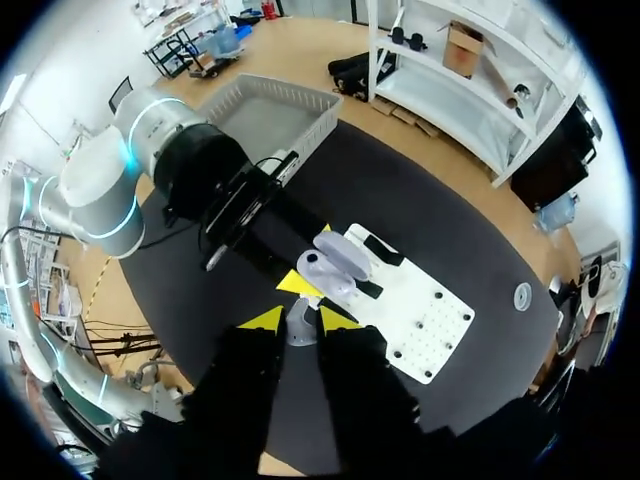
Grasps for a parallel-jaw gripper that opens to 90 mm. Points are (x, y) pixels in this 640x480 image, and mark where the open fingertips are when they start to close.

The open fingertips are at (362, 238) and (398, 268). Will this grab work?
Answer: Yes

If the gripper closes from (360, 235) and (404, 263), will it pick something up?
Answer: Yes

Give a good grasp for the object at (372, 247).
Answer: [[374, 263], [388, 242]]

